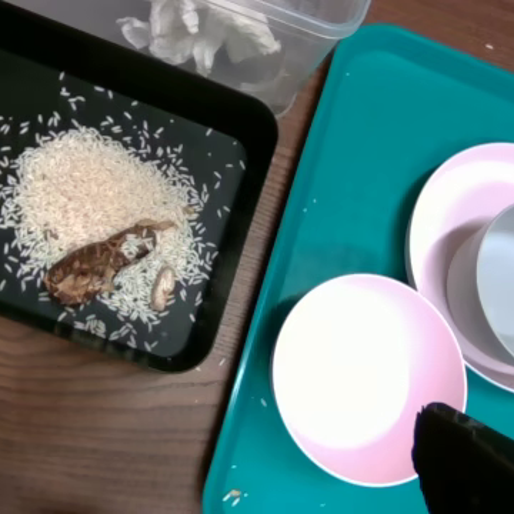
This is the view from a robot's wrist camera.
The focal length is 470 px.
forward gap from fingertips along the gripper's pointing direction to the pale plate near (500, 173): 27.4 cm
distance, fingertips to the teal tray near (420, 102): 36.8 cm
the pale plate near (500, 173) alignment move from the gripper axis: 23.3 cm to the right and 2.4 cm down
